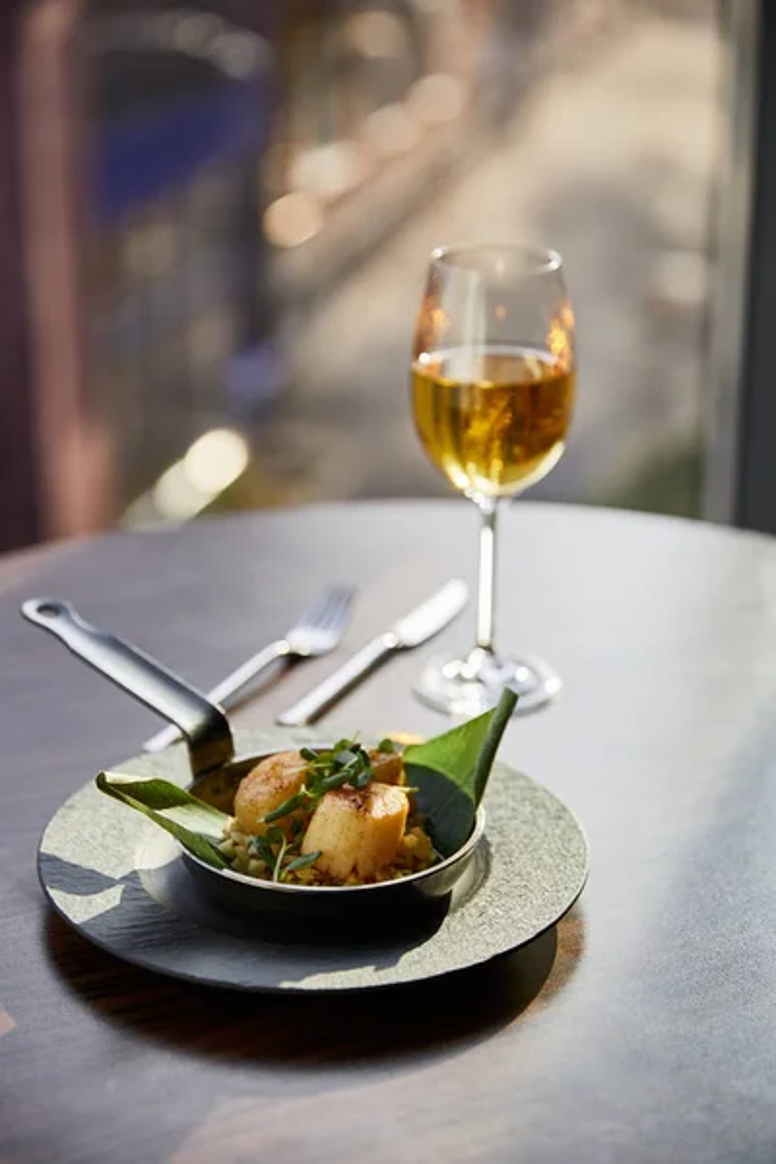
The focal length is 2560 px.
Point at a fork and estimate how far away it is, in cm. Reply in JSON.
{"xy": [291, 645], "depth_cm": 129.0}
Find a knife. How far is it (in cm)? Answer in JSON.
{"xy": [379, 652], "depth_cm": 128.8}
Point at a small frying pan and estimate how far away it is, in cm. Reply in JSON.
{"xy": [224, 788], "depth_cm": 107.0}
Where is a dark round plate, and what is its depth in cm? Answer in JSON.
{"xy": [257, 957], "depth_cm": 97.7}
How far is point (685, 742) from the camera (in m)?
1.189
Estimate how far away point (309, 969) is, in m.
0.969
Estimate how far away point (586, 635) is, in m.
1.322
